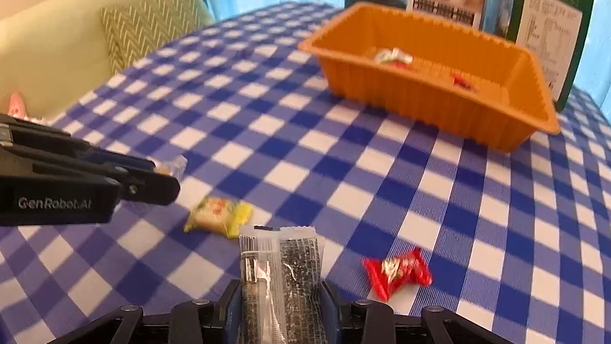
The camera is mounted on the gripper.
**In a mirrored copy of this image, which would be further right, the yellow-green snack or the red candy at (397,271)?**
the yellow-green snack

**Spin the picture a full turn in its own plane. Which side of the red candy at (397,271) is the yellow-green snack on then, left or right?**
left

